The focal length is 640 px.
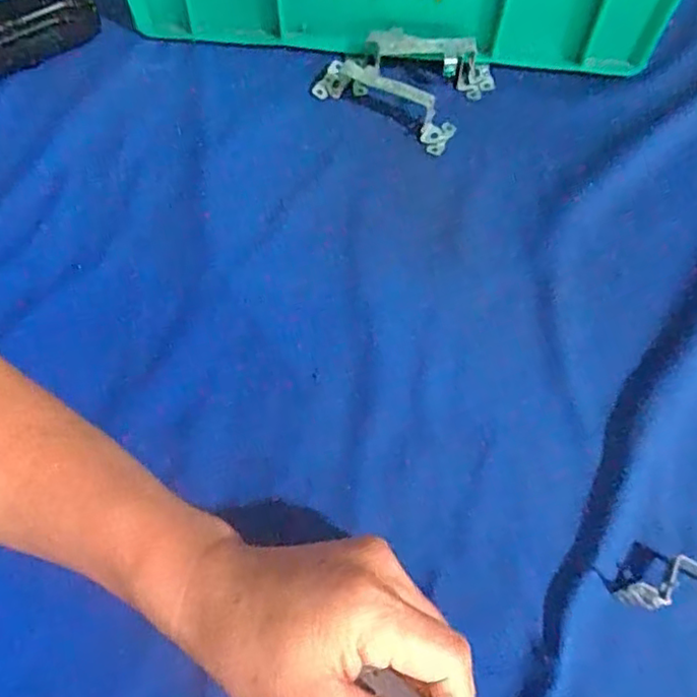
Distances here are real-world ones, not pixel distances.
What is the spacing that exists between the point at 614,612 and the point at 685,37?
0.439m

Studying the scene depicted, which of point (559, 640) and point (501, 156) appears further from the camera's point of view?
point (501, 156)

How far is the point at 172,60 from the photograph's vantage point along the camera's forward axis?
18.92 inches

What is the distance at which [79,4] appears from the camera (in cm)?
47.0

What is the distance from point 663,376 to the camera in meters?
0.371

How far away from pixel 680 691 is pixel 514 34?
1.395 feet

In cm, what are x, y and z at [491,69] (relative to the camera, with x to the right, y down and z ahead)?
(10.9, -21.1, 48.0)

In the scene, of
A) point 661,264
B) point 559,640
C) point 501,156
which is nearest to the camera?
point 559,640

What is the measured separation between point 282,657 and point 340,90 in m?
0.380

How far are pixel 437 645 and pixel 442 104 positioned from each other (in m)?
0.363

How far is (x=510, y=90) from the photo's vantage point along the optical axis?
0.479 metres

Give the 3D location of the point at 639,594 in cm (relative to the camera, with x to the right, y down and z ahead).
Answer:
(14.2, 12.0, 30.9)

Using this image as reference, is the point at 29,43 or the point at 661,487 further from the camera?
the point at 29,43

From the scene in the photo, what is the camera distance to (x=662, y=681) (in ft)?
1.015

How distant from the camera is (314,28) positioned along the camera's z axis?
476mm

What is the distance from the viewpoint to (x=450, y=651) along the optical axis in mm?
248

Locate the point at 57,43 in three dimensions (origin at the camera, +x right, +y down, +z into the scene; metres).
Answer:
(-0.216, -0.227, 0.478)

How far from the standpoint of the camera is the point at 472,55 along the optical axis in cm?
46.3

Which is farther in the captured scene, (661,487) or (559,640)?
(661,487)

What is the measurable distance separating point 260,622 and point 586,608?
166 millimetres

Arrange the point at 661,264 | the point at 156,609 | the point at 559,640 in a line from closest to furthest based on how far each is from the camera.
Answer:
the point at 156,609, the point at 559,640, the point at 661,264

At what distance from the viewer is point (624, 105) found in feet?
1.535

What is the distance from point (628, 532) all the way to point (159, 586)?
0.237 meters
